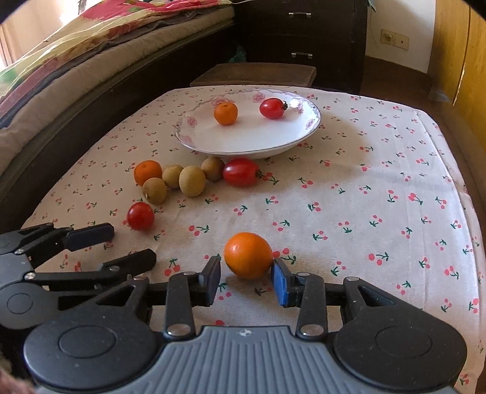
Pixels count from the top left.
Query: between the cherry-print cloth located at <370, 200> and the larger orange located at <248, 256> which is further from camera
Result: the cherry-print cloth
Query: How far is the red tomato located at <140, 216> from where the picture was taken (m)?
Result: about 0.191m
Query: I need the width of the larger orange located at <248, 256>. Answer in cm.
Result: about 3.0cm
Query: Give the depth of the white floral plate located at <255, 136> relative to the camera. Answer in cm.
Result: about 28.1cm
